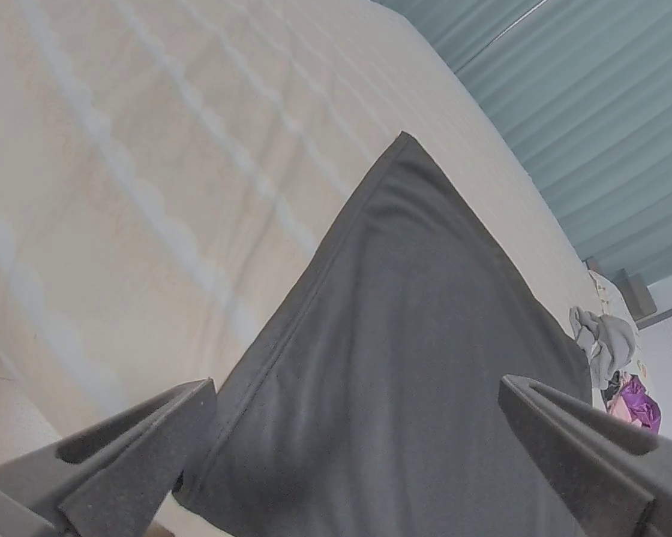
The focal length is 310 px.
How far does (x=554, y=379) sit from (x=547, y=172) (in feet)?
4.678

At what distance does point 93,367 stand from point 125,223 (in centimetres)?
7.1

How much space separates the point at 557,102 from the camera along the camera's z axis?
3.816 feet

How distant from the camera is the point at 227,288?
165 mm

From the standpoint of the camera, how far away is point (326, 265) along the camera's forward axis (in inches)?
8.32

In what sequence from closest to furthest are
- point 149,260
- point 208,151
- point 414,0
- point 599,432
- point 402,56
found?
point 599,432, point 149,260, point 208,151, point 402,56, point 414,0

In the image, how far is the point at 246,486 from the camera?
12.7cm

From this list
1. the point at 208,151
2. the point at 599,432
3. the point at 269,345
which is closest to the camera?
the point at 599,432

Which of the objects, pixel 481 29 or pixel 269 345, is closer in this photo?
pixel 269 345

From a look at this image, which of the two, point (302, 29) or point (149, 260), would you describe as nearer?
point (149, 260)

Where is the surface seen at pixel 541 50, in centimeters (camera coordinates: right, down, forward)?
(97.0, -101.8, 106.5)

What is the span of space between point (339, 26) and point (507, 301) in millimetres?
529

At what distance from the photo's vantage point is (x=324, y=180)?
0.251 meters

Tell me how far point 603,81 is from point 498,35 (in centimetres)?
56.5

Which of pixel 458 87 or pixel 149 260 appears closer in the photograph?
pixel 149 260

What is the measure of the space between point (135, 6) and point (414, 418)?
1.298ft

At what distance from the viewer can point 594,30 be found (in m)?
0.883

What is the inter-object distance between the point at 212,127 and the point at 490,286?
0.349 m

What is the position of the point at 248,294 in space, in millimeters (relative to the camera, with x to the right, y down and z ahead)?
(-49, 15, 172)

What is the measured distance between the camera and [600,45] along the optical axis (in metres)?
0.905

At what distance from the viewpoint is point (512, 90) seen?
4.075ft

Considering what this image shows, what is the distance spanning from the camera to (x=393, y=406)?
0.195 meters

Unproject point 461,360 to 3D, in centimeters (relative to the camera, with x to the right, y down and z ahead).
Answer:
(11.1, 8.5, 26.4)
